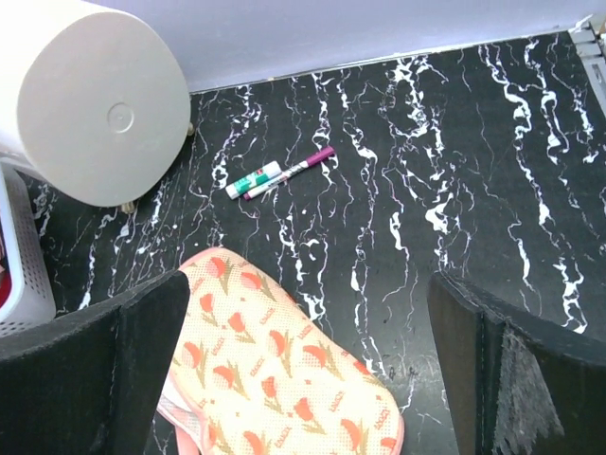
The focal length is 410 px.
<question>How far into the scene is the spot at pixel [496, 217], counting from the camera?
A: 83 cm B: 48 cm</question>
<answer>B: 48 cm</answer>
<question>farther from camera: the spot at pixel [292, 204] or the spot at pixel [226, 315]?
A: the spot at pixel [226, 315] B: the spot at pixel [292, 204]</question>
<answer>B: the spot at pixel [292, 204]</answer>
<question>I'd like to know how much farther the spot at pixel [307, 132] is than the spot at pixel [338, 264] from where the camera is.
A: 4 cm B: 11 cm C: 7 cm</question>
<answer>B: 11 cm</answer>
<question>Tell me the distance between the camera and the spot at pixel [32, 286].
A: 52 cm B: 8 cm C: 28 cm D: 15 cm</question>
<answer>A: 52 cm</answer>
<question>The spot at pixel [355, 402] — depth?
A: 254 cm B: 137 cm C: 74 cm D: 40 cm</question>
<answer>D: 40 cm</answer>
<question>distance the spot at pixel [355, 402] and the spot at pixel [32, 286]
A: 10 cm B: 20 cm C: 42 cm</question>
<answer>C: 42 cm</answer>
<question>How far is the spot at pixel [307, 132] away from the spot at pixel [338, 264]?
A: 22 cm B: 48 cm C: 10 cm</question>
<answer>A: 22 cm</answer>
